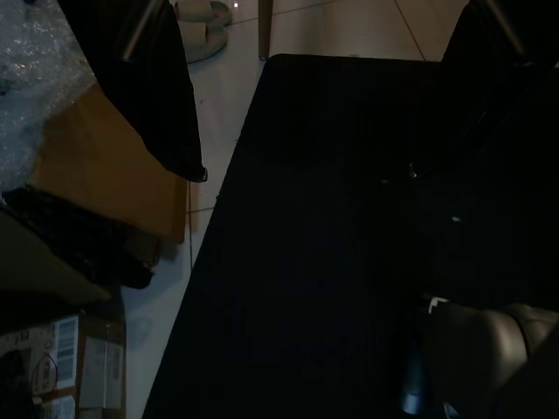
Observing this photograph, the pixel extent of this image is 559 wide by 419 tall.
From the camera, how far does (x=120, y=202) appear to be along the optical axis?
1.638 ft

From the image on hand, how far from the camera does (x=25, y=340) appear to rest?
0.494 m

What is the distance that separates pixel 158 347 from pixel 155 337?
19 mm

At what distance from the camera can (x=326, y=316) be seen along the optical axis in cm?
58.5

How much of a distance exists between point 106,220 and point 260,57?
0.643 m

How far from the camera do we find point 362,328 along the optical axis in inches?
22.54

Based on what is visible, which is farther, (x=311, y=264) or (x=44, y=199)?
(x=311, y=264)

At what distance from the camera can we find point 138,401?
1.835 ft

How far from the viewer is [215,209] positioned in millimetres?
695

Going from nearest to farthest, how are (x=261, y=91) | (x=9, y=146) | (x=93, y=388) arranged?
(x=9, y=146)
(x=93, y=388)
(x=261, y=91)

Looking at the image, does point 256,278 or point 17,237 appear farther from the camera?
point 256,278

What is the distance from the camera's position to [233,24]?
95.1 centimetres

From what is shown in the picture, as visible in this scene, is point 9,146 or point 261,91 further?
point 261,91

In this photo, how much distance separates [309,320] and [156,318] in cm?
26.8

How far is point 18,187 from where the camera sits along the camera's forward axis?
1.302 ft

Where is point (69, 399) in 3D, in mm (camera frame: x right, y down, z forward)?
(-288, 252, 466)

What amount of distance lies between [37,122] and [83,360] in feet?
1.083

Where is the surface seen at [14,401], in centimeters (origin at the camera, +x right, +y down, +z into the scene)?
(-33.5, 23.6, 43.1)

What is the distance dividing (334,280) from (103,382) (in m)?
0.400

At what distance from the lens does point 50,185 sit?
409 mm

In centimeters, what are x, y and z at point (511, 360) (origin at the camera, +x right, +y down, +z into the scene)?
(16.8, 10.7, 25.3)

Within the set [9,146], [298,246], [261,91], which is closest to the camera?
[9,146]

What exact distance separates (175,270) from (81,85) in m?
0.350
